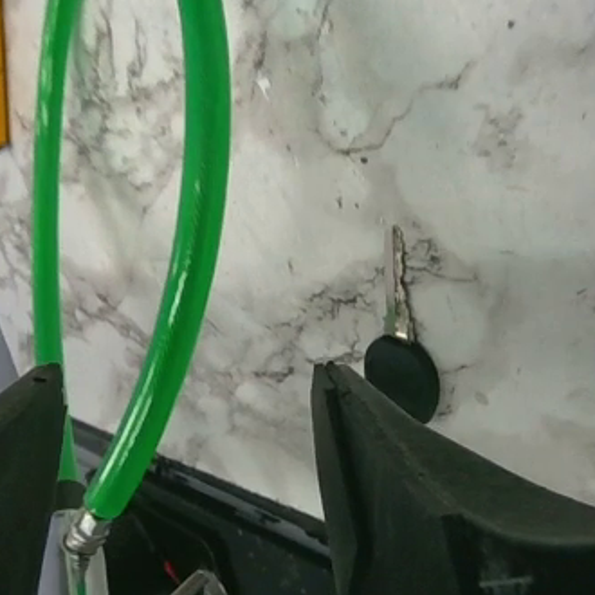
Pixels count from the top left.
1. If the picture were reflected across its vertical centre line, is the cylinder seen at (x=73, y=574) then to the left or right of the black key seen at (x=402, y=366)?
right
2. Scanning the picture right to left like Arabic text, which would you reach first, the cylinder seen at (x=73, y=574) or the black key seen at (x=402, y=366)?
the black key
